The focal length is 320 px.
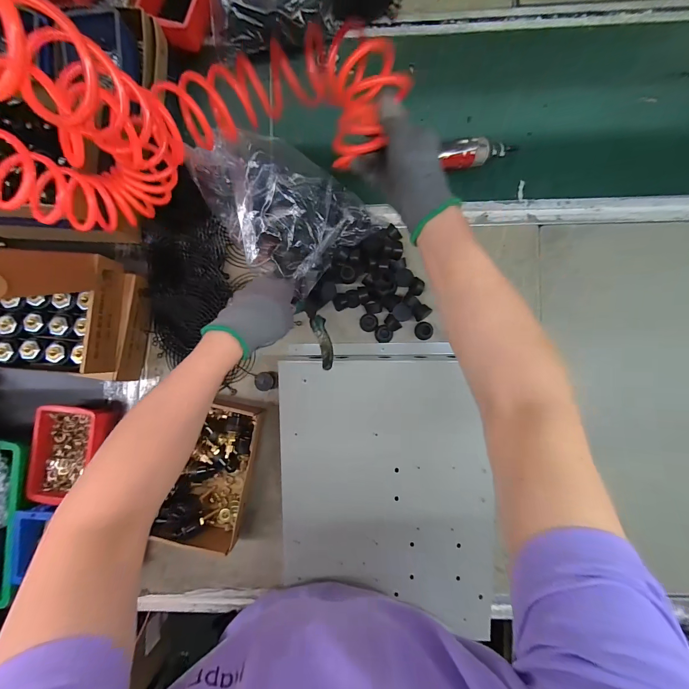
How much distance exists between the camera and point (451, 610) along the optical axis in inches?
19.26

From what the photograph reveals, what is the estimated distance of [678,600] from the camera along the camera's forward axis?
1.710 ft

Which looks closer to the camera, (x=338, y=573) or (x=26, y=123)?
(x=26, y=123)

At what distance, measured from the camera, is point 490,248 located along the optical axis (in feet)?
1.81

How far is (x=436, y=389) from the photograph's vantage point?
478mm

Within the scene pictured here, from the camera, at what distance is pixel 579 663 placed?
0.16 m

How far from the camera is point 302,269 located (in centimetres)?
49.0

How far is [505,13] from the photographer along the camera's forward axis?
22.21 inches

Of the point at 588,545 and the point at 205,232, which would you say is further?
the point at 205,232

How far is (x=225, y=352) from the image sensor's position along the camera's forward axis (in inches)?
12.21

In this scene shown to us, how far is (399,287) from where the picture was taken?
542 mm

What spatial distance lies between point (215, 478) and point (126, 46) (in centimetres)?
69.9

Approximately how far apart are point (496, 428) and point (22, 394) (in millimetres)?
796

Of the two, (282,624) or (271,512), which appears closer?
(282,624)

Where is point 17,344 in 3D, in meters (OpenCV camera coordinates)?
(-0.488, 0.000, 0.474)

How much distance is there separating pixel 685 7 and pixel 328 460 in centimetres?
97.8

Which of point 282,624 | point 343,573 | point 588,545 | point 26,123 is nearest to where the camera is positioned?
point 588,545

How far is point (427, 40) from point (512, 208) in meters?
0.33

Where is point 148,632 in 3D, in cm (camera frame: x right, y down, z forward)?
(-69.9, 102.8, 113.5)

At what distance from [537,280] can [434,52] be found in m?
0.43

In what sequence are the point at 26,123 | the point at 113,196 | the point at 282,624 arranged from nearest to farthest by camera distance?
the point at 282,624
the point at 26,123
the point at 113,196

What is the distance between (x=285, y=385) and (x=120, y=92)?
36.2 centimetres

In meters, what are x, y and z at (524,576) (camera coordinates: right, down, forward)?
(0.113, 0.146, 0.200)
